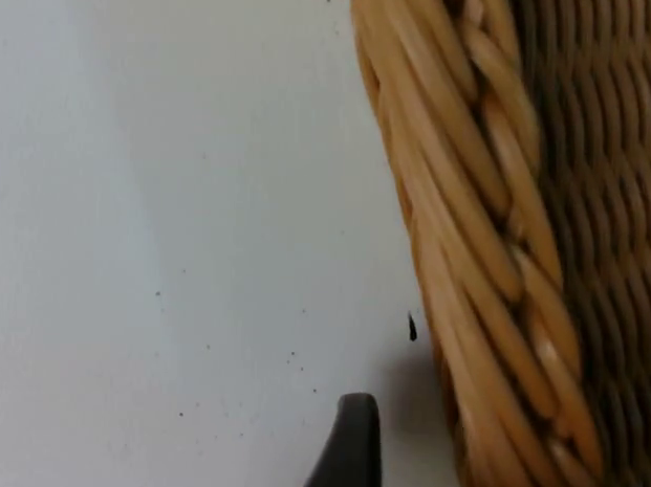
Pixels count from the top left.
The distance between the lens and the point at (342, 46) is 13.9 centimetres.
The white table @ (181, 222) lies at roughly 12.8 centimetres from the camera.
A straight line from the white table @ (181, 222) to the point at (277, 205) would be 2.0 centimetres long.
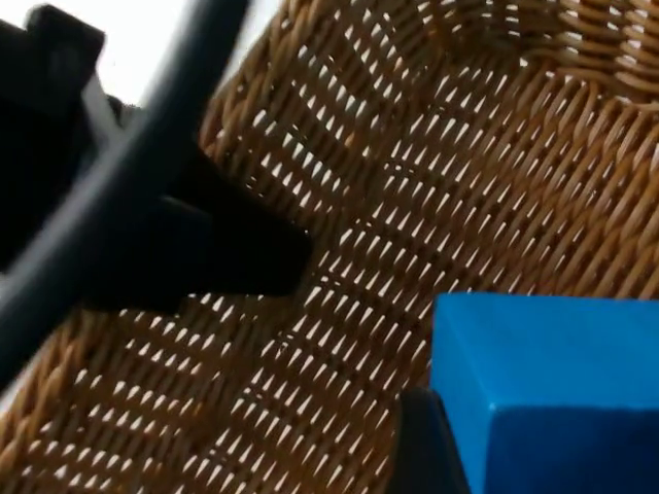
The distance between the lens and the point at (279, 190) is 21.3 centimetres.
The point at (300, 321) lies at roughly 23.5 centimetres from the camera.
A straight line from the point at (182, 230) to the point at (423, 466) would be 10.0 centimetres long.
